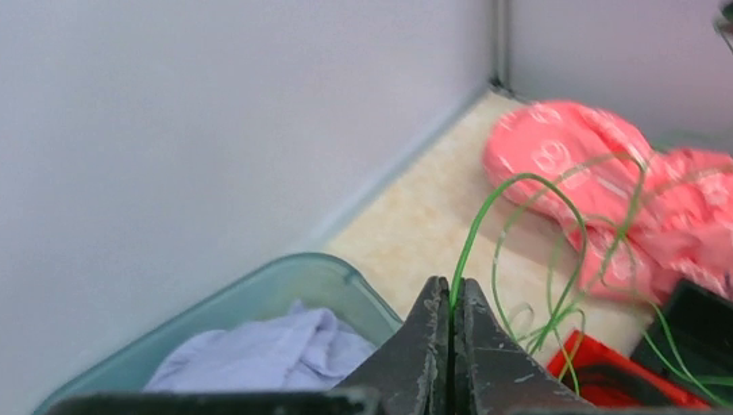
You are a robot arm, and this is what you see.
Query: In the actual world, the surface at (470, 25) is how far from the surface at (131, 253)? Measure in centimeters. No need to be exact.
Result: Measured in 3D, the distance from the surface at (470, 25) to the surface at (131, 253) is 60 centimeters.
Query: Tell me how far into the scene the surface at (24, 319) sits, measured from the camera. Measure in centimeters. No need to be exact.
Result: The range from the camera to the surface at (24, 319) is 57 centimeters.
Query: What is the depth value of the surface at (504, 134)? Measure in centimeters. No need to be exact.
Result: The surface at (504, 134) has a depth from the camera of 71 centimeters.
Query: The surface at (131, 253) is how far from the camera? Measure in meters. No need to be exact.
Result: The surface at (131, 253) has a depth from the camera of 0.63 meters.
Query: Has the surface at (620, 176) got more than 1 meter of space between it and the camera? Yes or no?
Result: No.
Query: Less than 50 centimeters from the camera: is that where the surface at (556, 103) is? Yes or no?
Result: No.
